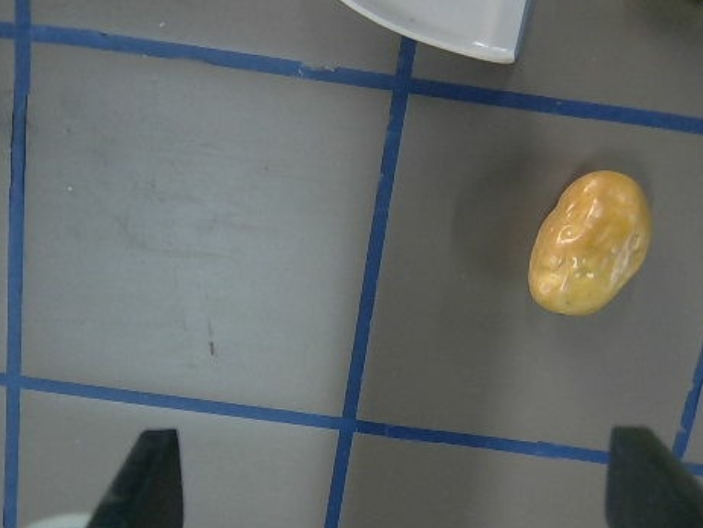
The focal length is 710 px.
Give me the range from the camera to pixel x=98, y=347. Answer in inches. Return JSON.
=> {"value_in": 19.5}
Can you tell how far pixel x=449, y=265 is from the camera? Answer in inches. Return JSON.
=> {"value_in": 18.9}
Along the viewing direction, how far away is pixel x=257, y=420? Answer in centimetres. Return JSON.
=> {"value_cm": 50.9}
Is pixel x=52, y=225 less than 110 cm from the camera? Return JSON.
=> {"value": true}
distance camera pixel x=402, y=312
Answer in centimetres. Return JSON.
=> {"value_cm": 48.8}
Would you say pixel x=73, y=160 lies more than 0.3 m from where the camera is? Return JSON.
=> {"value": true}
